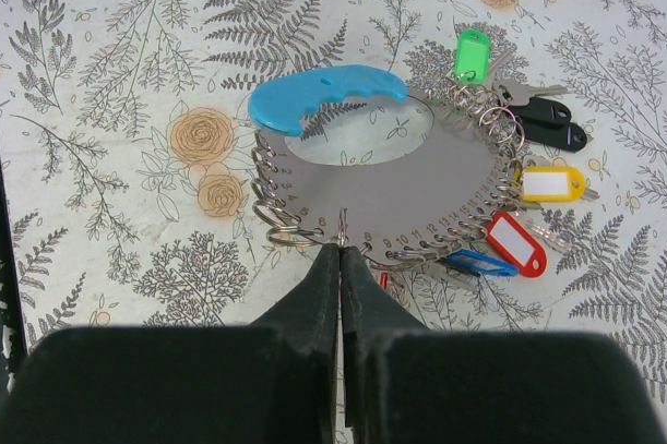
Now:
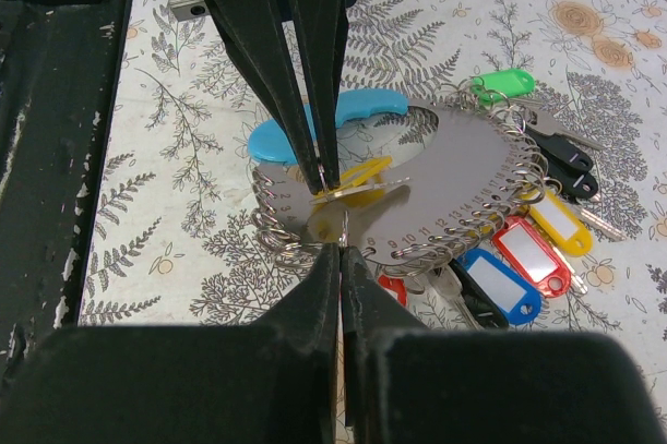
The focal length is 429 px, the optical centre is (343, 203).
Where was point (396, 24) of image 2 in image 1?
[277, 3]
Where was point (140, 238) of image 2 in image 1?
[70, 297]
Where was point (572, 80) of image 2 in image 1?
[460, 31]
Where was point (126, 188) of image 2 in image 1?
[40, 250]
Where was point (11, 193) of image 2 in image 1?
out of view
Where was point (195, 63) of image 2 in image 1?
[75, 95]
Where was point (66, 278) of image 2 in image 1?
[7, 355]
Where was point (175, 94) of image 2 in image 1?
[63, 136]
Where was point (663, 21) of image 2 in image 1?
out of view
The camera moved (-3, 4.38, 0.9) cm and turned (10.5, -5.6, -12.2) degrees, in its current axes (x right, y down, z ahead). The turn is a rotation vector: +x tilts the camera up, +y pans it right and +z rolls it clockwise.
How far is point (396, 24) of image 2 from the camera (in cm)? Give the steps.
Match in image 1: (277, 3)
Lens distortion: small
Without the rotation = (277, 3) rotated by (-10.5, 5.6, 12.2) degrees = (355, 88)
Parallax in y = 88 - 24 = 64 px
Pixels from centre = 88 - 203 = -115 px
Depth = (focal length * move down - pixels from centre * move ahead) / parallax = (429 * 4.38 - (-115) * 0.9) / 64 = (1879.02 - (-103.5)) / 64 = 1982.52 / 64 = 31.0 cm
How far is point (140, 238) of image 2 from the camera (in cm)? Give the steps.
Match in image 1: (70, 297)
Lens distortion: small
Without the rotation = (70, 297) rotated by (-10.5, 5.6, 12.2) degrees = (94, 319)
Parallax in y = 319 - 238 = 81 px
Pixels from centre = 319 - 203 = 116 px
Depth = (focal length * move down - pixels from centre * move ahead) / parallax = (429 * 4.38 - 116 * 0.9) / 81 = (1879.02 - 104.4) / 81 = 1774.62 / 81 = 21.9 cm
